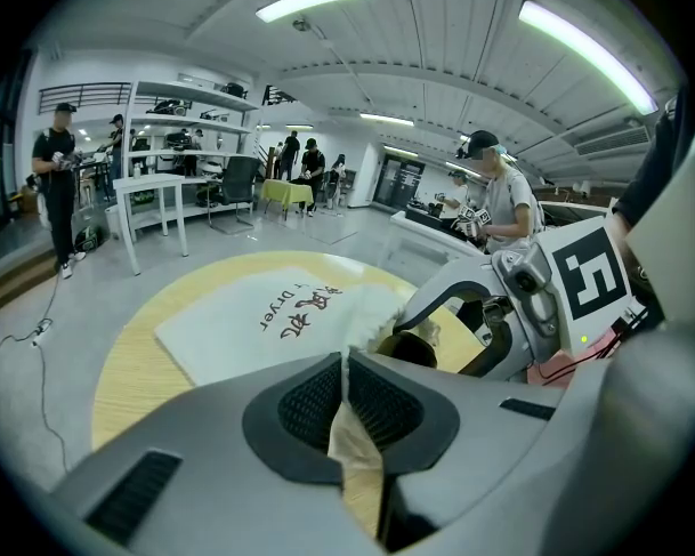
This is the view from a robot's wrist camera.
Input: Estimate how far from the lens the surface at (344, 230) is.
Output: The surface at (344, 230) appears at a camera distance of 3.25 meters.
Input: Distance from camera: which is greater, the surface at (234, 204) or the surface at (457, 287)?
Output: Comparing the surface at (234, 204) with the surface at (457, 287), the object at greater depth is the surface at (234, 204).
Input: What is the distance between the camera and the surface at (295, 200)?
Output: The depth of the surface at (295, 200) is 2.77 meters.
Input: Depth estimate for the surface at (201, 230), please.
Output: The z-distance from the camera to the surface at (201, 230) is 1.81 meters.
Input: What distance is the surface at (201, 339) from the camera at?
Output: In camera coordinates, the surface at (201, 339) has a depth of 0.14 meters.
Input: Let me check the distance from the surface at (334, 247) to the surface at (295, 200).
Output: Between the surface at (334, 247) and the surface at (295, 200), the distance is 1.21 meters.
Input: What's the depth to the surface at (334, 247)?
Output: Relative to the camera, the surface at (334, 247) sits at a depth of 2.47 meters.
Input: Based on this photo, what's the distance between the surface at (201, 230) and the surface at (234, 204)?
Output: The actual distance between the surface at (201, 230) and the surface at (234, 204) is close to 0.82 meters.
